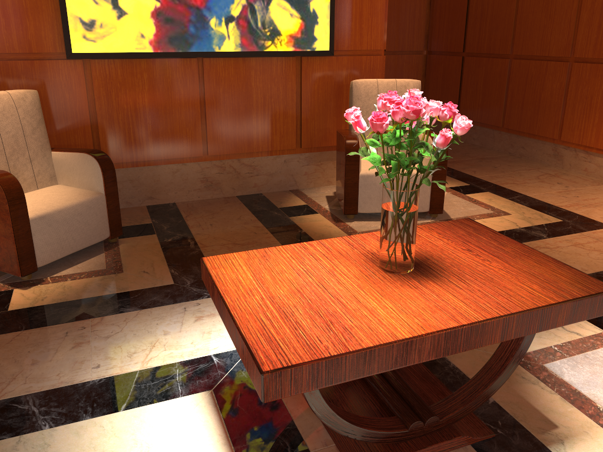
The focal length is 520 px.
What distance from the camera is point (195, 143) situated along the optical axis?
410 centimetres

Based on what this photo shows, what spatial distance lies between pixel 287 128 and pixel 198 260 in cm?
164

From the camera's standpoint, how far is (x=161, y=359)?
2.17 metres

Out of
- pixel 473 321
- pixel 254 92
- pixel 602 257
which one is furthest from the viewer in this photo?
pixel 254 92

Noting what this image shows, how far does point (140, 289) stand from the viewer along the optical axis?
2.76 m

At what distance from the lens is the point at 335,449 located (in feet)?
5.58

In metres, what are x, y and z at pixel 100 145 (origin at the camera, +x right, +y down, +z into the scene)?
(-1.48, -0.44, 3.84)

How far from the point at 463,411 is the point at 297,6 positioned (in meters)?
3.24

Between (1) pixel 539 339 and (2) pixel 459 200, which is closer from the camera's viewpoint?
(1) pixel 539 339

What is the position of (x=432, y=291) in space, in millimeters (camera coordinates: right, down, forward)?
(404, 265, 1608)

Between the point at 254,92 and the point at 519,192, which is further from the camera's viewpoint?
the point at 519,192

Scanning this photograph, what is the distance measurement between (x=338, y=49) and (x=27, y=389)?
3.35 m

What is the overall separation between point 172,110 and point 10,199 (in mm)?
1543

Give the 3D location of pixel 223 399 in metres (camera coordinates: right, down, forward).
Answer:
(-0.29, 0.72, 1.93)

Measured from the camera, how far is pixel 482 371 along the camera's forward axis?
180 cm

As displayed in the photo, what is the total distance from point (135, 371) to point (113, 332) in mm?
347

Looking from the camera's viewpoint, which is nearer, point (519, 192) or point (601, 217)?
point (601, 217)

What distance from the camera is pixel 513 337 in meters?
1.50

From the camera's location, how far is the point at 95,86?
12.2ft

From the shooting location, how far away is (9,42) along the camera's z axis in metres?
3.45

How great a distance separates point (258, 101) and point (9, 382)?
2.76 m

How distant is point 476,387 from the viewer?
1769 mm

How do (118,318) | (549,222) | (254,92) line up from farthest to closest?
1. (254,92)
2. (549,222)
3. (118,318)
